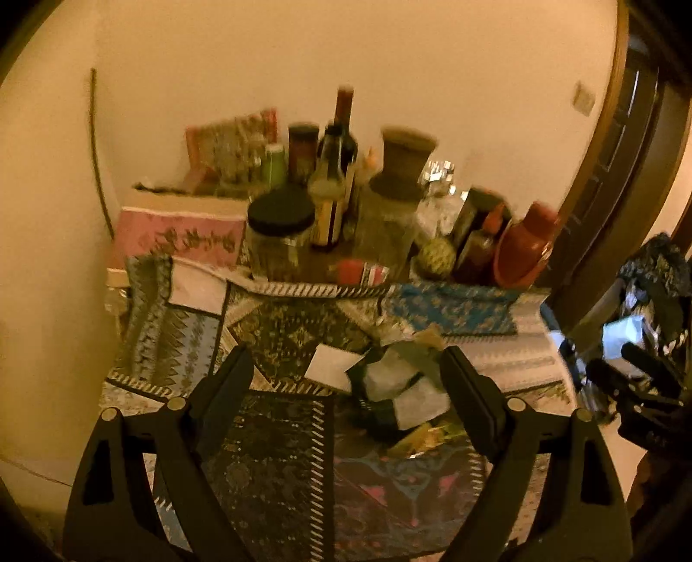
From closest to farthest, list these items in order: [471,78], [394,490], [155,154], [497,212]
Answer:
[394,490], [497,212], [471,78], [155,154]

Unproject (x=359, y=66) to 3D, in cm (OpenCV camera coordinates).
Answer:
(2.8, -44.1, 42.1)

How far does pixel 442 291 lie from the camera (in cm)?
42.1

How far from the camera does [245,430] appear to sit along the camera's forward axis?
0.256 metres

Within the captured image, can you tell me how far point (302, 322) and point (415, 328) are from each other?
168 mm

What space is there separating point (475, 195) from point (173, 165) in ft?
2.342

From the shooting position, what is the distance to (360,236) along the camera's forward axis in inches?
15.95

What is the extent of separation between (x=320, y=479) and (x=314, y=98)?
654 mm

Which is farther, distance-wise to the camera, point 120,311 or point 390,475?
point 120,311

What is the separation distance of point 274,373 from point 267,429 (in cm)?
7.4

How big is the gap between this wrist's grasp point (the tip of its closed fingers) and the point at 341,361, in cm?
19.3

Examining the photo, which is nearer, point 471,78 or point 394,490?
point 394,490

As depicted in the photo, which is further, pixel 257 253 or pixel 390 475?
pixel 257 253

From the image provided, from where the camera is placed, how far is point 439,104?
47.8cm

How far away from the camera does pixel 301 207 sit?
32.3cm

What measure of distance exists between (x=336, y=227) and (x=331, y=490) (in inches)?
15.37

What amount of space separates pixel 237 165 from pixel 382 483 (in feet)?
2.051

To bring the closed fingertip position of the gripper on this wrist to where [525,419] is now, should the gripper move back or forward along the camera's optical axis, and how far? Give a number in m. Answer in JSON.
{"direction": "back", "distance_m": 0.072}

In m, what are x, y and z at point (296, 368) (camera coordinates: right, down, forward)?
(-0.062, 0.114, 0.322)

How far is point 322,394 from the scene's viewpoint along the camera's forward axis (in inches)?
11.96

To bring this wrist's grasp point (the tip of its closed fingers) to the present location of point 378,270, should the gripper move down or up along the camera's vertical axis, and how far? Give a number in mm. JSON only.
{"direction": "up", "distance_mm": 47}

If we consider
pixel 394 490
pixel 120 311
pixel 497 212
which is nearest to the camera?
pixel 394 490

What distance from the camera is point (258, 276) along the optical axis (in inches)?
14.08

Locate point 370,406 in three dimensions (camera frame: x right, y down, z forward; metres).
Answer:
(0.025, 0.131, 0.251)

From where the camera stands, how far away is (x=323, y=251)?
473 millimetres

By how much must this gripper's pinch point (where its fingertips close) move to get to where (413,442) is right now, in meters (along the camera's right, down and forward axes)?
(0.070, 0.134, 0.099)

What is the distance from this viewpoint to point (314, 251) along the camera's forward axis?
47.2 centimetres
